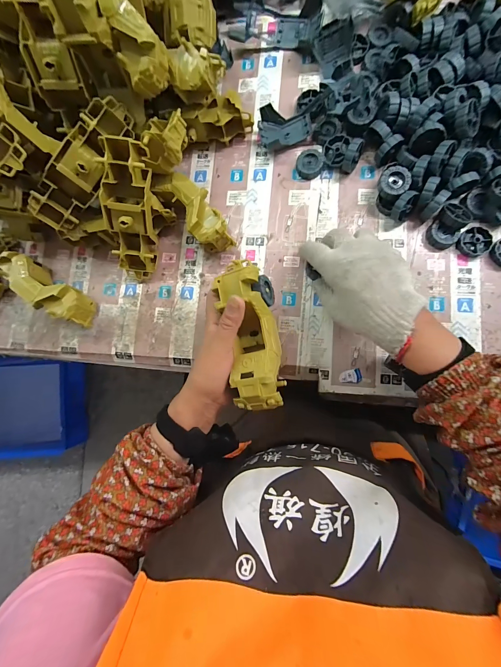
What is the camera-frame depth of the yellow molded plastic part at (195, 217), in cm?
39.6
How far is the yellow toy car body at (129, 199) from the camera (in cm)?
37.6
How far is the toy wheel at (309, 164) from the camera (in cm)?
39.8
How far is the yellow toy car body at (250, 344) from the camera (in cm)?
32.0
